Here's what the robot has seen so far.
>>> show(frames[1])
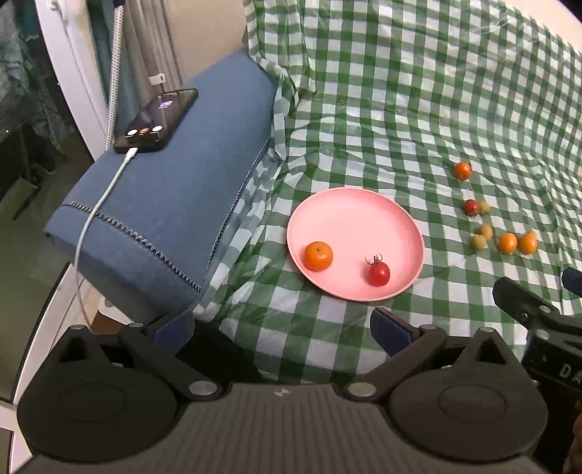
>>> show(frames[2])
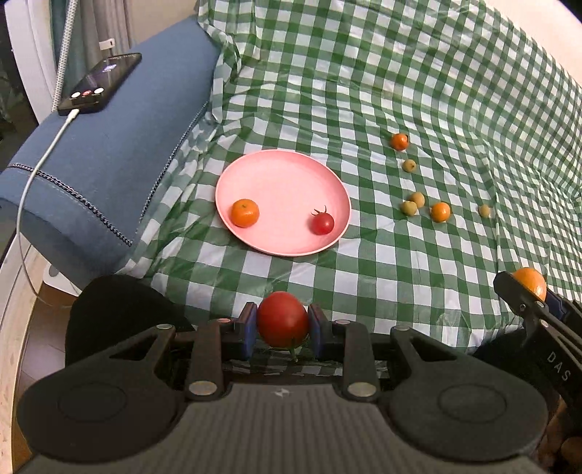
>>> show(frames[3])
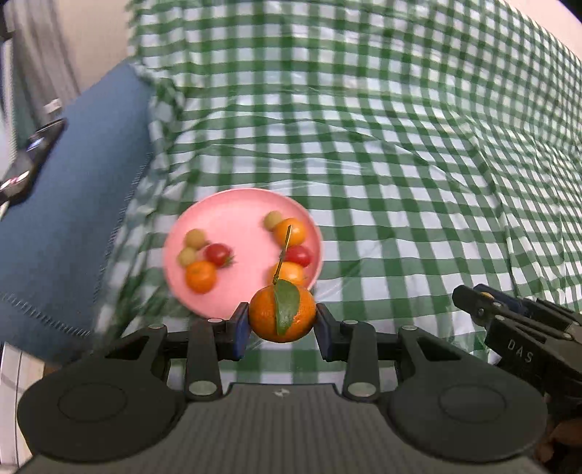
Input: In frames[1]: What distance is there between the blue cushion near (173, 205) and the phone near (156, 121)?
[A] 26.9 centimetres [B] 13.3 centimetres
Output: B
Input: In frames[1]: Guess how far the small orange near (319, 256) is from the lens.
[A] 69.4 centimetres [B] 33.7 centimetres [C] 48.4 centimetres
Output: B
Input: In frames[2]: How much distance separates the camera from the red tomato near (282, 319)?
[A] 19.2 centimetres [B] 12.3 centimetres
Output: B
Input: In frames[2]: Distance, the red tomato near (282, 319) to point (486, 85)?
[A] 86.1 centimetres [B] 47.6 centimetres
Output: A
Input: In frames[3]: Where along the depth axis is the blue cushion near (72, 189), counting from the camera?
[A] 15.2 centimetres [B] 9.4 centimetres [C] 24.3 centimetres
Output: C
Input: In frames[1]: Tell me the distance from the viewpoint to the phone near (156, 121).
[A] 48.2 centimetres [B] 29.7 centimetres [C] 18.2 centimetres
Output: B
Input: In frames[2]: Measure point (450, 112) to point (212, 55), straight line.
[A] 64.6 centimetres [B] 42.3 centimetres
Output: A
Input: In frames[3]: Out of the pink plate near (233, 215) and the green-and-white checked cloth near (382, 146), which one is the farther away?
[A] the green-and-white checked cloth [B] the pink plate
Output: A
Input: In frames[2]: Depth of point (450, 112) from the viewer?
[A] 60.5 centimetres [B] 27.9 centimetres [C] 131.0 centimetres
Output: A
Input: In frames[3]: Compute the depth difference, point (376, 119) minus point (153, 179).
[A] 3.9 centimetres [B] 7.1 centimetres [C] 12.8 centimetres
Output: C
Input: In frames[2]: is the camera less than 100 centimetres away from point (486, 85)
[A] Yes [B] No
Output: A
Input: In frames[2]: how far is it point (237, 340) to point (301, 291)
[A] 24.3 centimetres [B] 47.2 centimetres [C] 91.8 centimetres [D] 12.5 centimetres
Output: A
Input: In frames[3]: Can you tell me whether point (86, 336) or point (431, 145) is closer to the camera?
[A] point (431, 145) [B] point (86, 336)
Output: B
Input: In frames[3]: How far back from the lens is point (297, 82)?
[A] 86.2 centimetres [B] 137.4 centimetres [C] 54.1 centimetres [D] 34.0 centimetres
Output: C
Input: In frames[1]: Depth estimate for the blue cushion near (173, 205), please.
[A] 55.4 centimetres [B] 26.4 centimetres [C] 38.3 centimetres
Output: B
